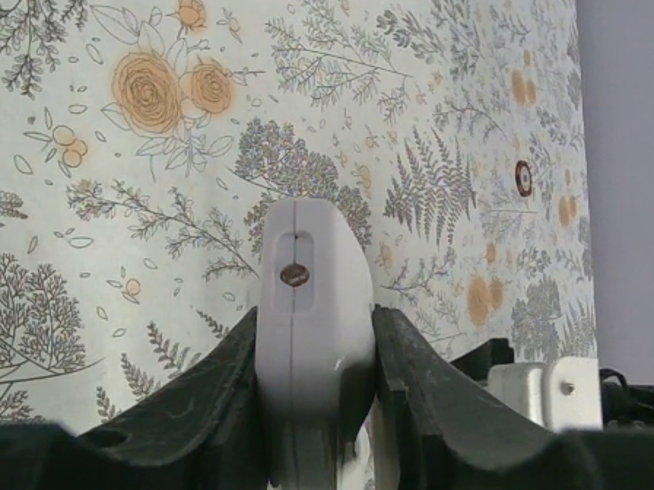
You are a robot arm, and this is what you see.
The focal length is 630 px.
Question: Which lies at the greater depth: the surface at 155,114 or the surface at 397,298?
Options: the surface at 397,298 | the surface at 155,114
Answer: the surface at 397,298

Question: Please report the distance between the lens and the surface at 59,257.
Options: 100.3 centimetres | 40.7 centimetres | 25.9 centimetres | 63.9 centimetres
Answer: 25.9 centimetres

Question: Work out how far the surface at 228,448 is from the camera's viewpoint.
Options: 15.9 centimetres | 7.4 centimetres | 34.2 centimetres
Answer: 7.4 centimetres

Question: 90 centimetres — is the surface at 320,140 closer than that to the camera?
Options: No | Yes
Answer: Yes

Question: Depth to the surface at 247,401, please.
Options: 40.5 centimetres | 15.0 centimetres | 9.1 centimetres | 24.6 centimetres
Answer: 9.1 centimetres

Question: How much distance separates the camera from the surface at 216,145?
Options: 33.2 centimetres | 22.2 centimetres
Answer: 33.2 centimetres

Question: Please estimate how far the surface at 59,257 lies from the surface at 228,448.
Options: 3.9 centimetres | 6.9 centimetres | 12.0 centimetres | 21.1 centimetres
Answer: 21.1 centimetres

